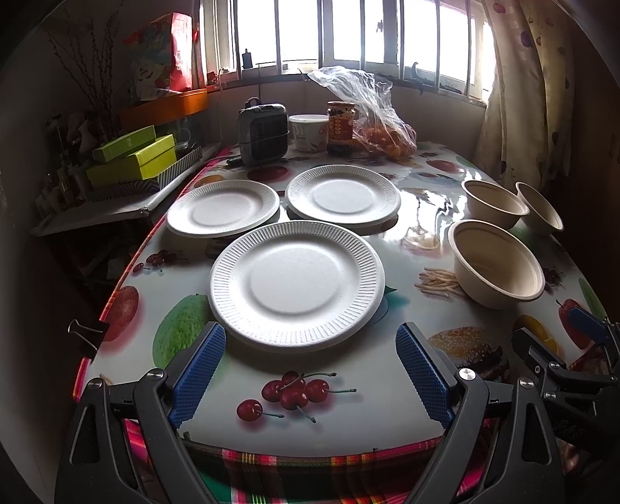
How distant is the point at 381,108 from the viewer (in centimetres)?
52.3

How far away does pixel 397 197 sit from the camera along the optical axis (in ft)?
1.107

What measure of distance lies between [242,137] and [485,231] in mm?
462

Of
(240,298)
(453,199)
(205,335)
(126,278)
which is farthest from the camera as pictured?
(453,199)

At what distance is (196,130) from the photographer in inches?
25.51

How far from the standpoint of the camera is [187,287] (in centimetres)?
23.6

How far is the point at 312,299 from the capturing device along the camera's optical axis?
0.726ft

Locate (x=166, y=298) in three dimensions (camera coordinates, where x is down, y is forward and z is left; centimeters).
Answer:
(4.2, 22.5, 15.6)

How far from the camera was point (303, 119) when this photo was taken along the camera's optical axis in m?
0.507

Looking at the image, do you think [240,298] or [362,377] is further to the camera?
[240,298]

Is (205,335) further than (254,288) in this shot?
No

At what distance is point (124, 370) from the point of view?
158 mm

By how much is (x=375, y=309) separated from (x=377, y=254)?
7.1 centimetres

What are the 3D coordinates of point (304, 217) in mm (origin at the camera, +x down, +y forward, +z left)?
(-56, 311, 5)

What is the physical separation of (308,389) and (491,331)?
7.25 inches

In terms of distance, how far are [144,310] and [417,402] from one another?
27.6 centimetres

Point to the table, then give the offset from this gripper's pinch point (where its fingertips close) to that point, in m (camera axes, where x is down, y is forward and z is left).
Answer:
(372, 388), offset (0.061, 0.025, -0.048)

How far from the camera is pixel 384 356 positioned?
0.174 meters
